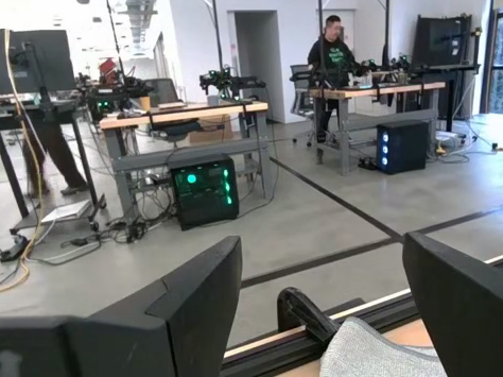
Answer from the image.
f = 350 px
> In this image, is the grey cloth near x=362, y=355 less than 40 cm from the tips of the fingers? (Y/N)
Y
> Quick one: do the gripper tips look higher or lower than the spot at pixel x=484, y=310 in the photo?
higher
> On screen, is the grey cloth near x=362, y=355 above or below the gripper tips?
below
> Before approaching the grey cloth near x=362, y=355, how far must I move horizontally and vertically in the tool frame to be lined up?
5.0 cm right and 17.0 cm down
